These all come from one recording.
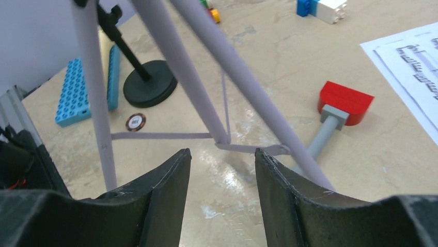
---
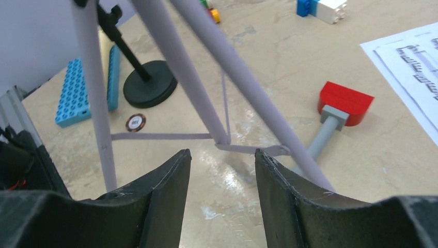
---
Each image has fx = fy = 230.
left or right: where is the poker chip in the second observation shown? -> left
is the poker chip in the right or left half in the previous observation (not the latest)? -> left
